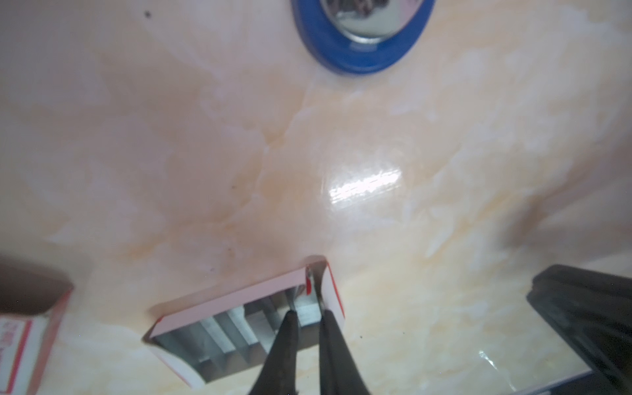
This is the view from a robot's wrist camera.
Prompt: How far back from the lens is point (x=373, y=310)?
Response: 5 in

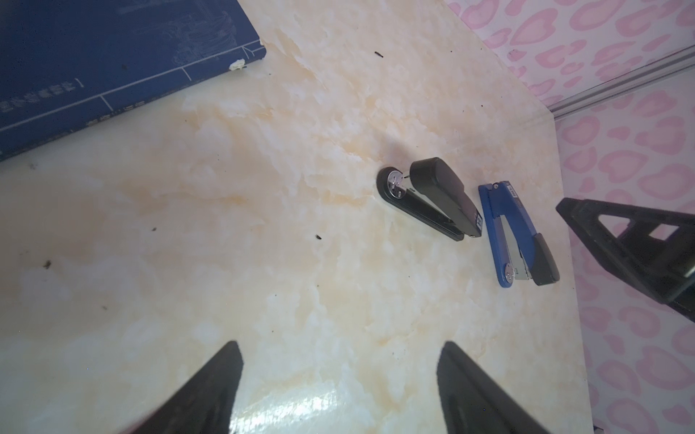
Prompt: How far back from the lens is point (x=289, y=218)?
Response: 8 in

